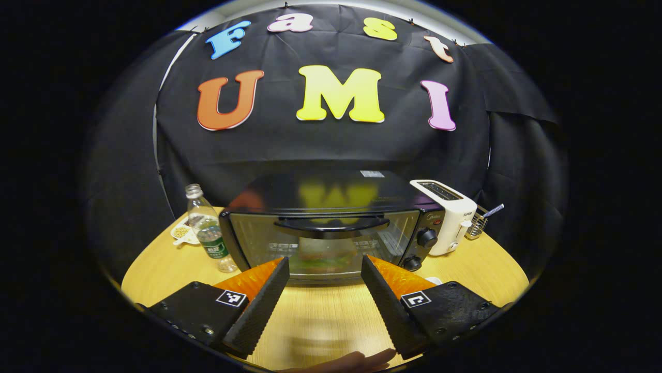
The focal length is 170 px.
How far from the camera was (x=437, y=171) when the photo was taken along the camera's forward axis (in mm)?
617

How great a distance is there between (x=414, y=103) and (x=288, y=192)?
64.2 centimetres

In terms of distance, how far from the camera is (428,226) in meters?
0.202

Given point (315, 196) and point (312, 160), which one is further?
point (312, 160)

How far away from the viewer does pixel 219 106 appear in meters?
0.469

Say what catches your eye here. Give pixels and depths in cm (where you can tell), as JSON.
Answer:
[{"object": "electric oven", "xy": [331, 233], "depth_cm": 16.1}, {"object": "table", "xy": [320, 321]}]

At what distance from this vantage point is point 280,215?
180 mm

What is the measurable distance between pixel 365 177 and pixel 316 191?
0.129 m

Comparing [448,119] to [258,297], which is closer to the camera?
[258,297]

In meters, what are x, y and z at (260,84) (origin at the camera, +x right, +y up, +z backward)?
(-0.260, 0.461, -0.469)

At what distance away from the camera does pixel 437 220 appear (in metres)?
0.200

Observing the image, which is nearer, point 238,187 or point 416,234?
point 416,234

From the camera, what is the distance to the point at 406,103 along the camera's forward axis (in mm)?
529

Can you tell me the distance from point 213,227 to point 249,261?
0.298ft

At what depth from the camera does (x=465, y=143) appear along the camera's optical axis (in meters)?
0.554

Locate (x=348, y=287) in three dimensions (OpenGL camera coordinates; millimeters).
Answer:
(36, -201, -254)

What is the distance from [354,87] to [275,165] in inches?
17.98

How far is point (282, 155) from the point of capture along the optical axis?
577 mm
